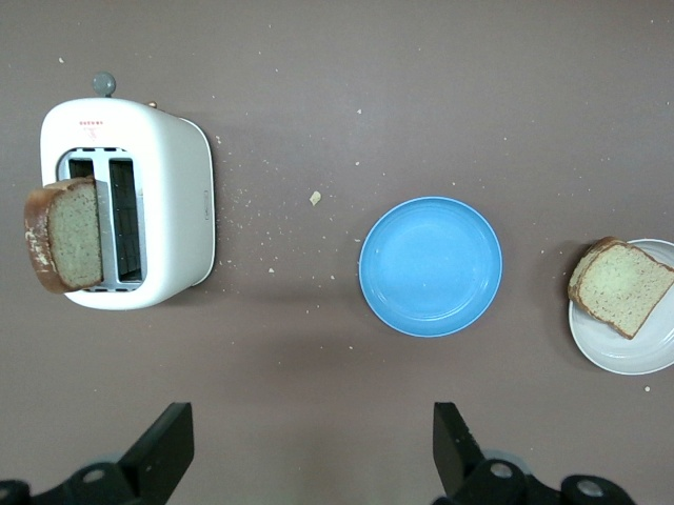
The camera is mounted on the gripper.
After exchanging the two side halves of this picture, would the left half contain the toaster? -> no
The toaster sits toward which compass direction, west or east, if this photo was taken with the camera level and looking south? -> east
